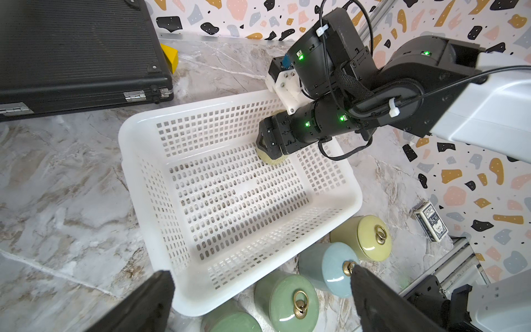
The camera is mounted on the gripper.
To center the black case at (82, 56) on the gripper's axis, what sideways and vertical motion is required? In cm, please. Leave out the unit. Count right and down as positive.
[-30.0, -11.0]

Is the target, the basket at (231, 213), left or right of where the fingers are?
left

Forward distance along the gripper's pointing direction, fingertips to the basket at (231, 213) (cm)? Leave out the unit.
23.0

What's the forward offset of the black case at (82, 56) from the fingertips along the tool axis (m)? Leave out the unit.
0.295

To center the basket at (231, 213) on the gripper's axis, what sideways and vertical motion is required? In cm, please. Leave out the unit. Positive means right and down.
[-6.2, 14.6]

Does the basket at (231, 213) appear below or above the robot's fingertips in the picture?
above

